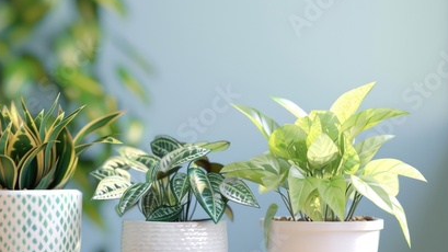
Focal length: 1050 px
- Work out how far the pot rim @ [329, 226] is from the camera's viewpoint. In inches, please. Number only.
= 50.8
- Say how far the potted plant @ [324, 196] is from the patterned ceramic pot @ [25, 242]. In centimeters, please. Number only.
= 36.9
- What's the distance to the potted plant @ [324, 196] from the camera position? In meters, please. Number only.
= 1.265
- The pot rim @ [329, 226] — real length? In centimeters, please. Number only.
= 15.0
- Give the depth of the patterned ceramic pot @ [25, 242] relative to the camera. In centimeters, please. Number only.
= 128.9
